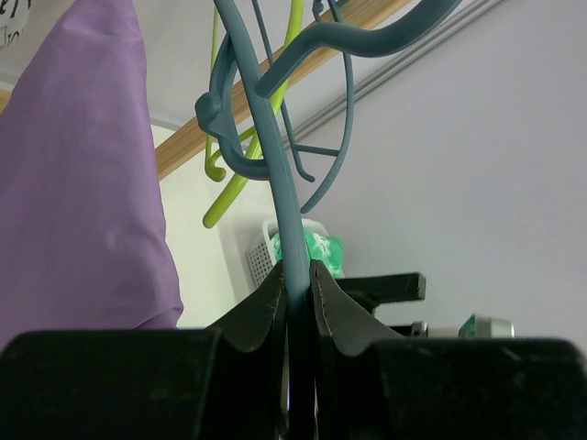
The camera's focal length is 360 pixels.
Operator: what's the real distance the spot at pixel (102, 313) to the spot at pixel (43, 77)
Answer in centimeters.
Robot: 12.7 centimeters
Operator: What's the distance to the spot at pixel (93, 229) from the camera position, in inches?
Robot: 6.8 inches
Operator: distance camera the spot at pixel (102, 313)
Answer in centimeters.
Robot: 16.6 centimeters
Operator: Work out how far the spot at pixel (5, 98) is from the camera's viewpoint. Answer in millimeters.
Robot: 516 millimeters
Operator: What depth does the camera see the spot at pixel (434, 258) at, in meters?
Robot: 0.873 meters
